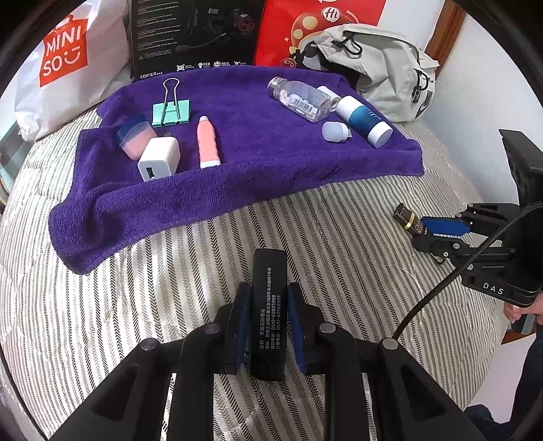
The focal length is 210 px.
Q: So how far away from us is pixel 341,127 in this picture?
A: It's roughly 191 mm from the lens.
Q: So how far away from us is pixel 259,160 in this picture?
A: It's roughly 128 mm from the lens.
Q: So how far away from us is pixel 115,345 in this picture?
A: It's roughly 93 mm from the lens.
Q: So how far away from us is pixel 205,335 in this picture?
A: It's roughly 73 mm from the lens.
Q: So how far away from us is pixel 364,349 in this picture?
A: It's roughly 69 mm from the lens.
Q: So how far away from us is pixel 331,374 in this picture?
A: It's roughly 55 mm from the lens.
